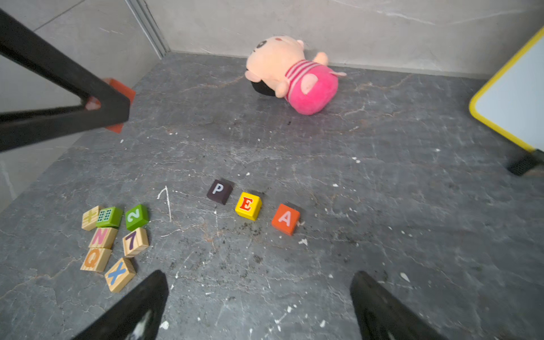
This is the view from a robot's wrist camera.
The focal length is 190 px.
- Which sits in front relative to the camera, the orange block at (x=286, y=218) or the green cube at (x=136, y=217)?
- the orange block
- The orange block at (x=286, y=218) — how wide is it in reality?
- about 3.0 centimetres
